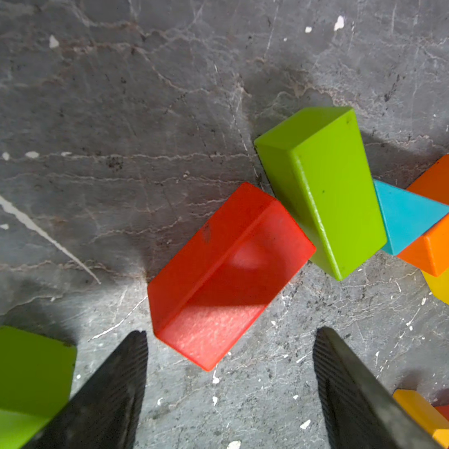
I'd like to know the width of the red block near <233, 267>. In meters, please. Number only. 0.038
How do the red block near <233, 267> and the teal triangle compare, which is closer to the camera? red block
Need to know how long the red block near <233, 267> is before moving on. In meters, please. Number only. 0.058
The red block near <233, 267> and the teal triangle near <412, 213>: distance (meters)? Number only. 0.085
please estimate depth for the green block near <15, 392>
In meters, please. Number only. 0.083
